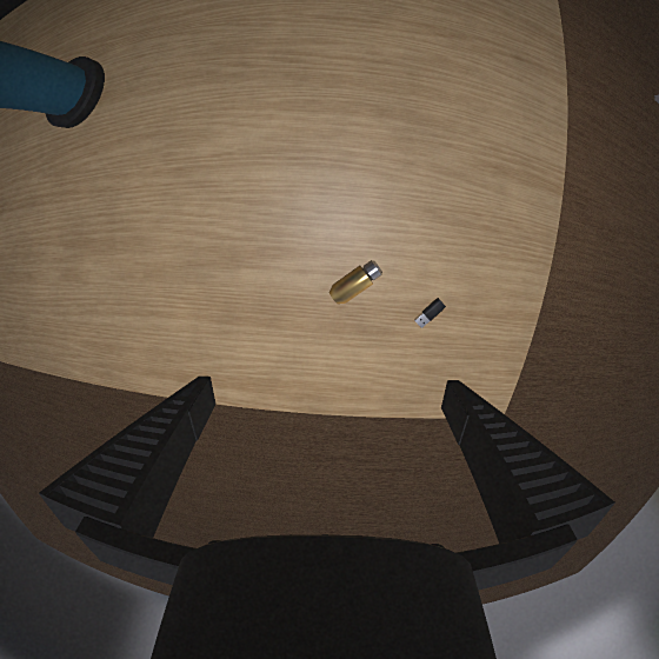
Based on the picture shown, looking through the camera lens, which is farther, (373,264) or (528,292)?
(528,292)

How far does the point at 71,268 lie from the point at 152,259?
5.23 inches

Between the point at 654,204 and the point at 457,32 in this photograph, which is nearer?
the point at 457,32

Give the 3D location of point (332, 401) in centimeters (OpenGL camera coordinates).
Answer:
(0.3, -8.5, -36.6)

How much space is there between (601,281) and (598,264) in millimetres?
104

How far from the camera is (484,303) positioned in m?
0.318

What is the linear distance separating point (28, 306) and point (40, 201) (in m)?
0.159

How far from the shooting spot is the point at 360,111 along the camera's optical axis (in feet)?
0.805

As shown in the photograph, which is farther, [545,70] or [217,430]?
[217,430]

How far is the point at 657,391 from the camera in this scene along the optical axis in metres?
1.483

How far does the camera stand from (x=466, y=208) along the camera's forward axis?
0.280m

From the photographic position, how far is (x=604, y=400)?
4.852 feet

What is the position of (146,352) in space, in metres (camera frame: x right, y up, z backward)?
(-0.224, -0.028, -0.343)

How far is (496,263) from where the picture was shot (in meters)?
0.300

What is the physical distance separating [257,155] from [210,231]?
8.7 centimetres

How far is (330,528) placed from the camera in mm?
1861

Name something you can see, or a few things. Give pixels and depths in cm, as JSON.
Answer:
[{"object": "plug", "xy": [354, 283], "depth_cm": 28.9}]

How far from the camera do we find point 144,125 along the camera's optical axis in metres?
0.242
